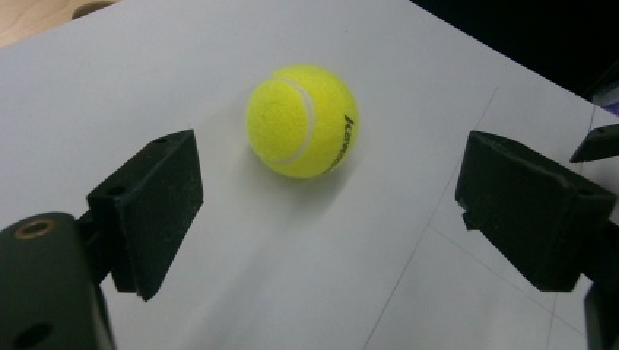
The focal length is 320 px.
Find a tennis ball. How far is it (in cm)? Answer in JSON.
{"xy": [301, 115], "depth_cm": 15.9}
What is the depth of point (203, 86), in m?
0.23
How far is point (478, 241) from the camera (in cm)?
21.4
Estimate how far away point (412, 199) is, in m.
0.22
